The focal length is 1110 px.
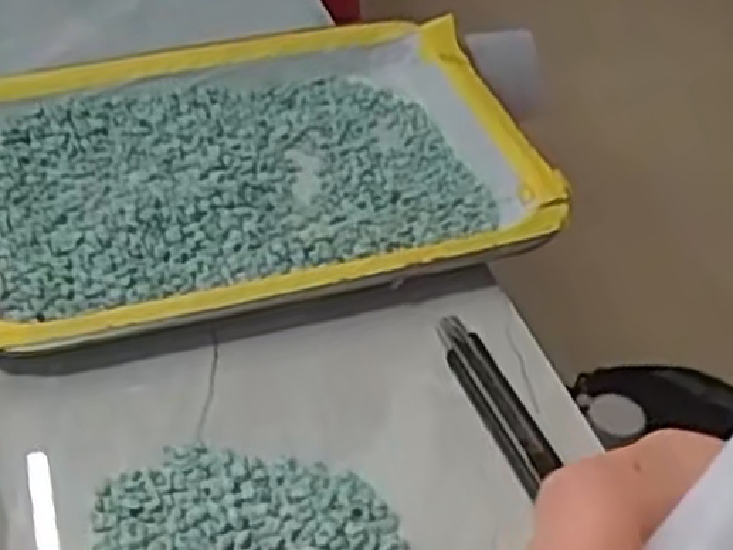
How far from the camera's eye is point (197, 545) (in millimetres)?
362

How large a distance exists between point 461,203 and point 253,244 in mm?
101

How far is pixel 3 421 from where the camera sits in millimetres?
408

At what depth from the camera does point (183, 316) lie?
0.43 m

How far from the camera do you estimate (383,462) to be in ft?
1.30

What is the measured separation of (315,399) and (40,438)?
0.339ft

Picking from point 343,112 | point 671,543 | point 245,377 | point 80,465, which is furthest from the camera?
point 343,112

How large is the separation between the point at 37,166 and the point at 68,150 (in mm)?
18

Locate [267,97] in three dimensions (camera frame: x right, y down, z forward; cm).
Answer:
(-5.2, -9.3, 58.2)

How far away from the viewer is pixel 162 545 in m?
0.36

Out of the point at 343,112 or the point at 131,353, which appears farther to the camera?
the point at 343,112

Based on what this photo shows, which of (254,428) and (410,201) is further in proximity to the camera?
(410,201)

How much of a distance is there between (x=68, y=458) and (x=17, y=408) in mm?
38

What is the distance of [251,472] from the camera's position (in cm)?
38.5

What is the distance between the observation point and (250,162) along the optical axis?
531 mm

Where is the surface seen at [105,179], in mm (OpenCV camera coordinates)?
(-125, -46, 526)

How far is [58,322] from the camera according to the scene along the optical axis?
16.87 inches

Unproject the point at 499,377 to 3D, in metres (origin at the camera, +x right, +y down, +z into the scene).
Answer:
(0.051, 0.039, 0.426)

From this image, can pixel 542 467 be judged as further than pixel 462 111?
No

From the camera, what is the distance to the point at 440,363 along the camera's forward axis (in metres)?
0.44

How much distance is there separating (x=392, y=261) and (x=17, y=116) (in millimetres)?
223

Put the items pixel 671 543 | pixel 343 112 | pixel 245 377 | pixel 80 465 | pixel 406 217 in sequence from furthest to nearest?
1. pixel 343 112
2. pixel 406 217
3. pixel 245 377
4. pixel 80 465
5. pixel 671 543

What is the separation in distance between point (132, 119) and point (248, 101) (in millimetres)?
62
